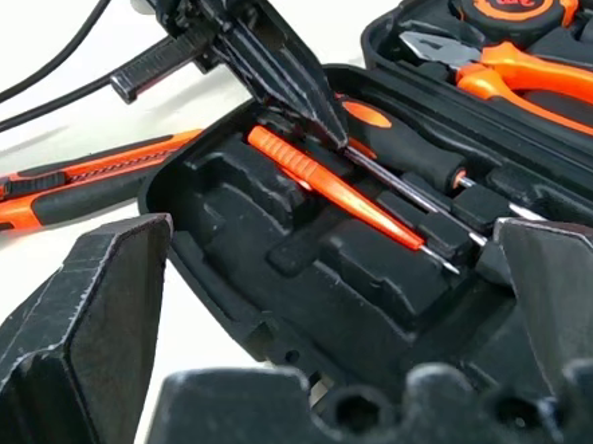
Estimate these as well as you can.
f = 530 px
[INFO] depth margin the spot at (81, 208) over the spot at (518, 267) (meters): 0.174
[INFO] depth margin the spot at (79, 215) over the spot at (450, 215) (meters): 0.054
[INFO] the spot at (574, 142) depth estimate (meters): 0.225
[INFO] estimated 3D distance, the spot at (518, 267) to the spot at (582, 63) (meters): 0.206
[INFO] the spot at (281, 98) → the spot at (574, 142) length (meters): 0.129
